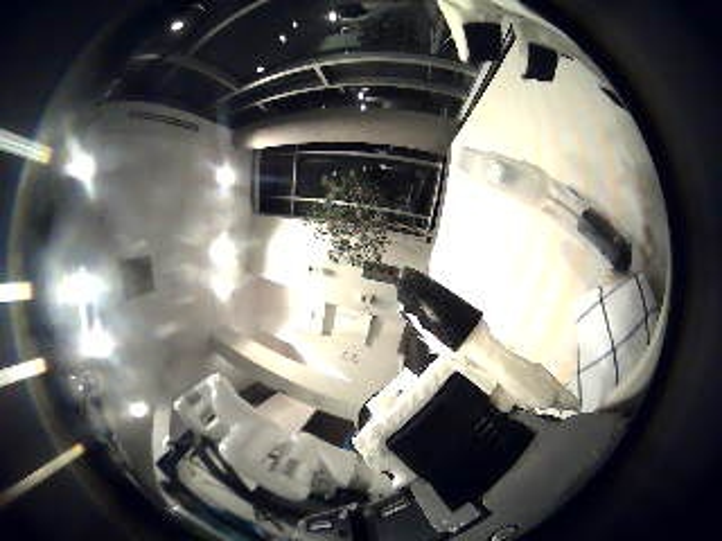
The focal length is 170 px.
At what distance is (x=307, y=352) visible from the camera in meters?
3.836

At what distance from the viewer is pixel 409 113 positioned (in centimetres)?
162.1

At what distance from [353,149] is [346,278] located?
2535mm

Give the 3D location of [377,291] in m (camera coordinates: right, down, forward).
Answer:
(0.420, 0.532, 3.385)

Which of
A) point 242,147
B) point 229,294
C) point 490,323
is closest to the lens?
point 490,323

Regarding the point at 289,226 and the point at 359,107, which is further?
the point at 289,226

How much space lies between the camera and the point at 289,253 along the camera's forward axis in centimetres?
364.3

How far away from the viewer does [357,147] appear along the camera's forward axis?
9.573 ft

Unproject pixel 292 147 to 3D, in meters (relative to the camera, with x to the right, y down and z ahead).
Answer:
(-1.393, -2.547, 3.180)

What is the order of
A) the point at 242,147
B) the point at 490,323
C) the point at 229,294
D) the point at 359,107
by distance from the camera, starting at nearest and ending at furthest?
the point at 490,323
the point at 359,107
the point at 242,147
the point at 229,294

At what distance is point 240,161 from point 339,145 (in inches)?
83.71

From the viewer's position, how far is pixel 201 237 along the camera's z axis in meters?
2.578

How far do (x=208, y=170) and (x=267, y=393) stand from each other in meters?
5.431

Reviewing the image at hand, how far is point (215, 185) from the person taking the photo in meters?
2.544

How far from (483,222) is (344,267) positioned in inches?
119.36

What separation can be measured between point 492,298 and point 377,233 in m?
2.002

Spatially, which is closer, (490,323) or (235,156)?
(490,323)

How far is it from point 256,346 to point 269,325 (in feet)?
2.782

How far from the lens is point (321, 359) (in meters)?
3.694

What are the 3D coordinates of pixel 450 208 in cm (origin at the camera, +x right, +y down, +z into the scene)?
(51.9, -31.4, 86.7)

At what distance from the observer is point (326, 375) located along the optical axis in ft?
9.844

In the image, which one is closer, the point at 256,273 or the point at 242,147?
the point at 242,147

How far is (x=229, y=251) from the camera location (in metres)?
3.264
